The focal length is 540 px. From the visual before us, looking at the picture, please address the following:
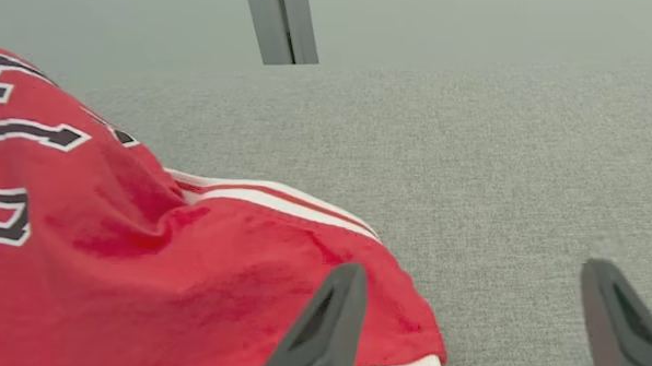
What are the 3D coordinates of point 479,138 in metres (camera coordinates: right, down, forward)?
(0.091, -0.027, 0.316)

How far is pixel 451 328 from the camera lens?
0.203 m

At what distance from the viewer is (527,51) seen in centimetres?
71.9

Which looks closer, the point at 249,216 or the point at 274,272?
the point at 274,272

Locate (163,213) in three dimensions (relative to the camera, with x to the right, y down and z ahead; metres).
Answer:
(-0.059, 0.012, 0.219)

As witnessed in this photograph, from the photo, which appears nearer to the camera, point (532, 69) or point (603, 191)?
point (603, 191)

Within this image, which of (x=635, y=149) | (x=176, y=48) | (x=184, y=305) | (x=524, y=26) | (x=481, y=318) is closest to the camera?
(x=184, y=305)

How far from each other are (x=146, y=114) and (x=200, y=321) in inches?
9.42

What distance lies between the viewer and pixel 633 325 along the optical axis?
0.261 feet

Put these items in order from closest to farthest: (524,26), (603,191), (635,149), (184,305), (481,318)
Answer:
(184,305), (481,318), (603,191), (635,149), (524,26)

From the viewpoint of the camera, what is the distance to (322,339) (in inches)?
3.44

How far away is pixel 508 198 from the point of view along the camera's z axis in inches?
10.40

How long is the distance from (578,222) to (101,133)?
0.671 feet

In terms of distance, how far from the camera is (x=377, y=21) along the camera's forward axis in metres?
0.741

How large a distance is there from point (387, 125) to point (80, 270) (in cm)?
20.1

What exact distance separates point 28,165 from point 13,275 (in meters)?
0.039

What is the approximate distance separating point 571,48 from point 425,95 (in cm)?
43.9

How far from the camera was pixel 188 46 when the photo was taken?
0.804 m

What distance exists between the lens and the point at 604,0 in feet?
2.182

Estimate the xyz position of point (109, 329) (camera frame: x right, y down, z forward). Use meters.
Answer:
(-0.066, 0.046, 0.184)

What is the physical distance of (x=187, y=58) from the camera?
2.670 ft

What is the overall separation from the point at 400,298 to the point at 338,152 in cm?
14.8
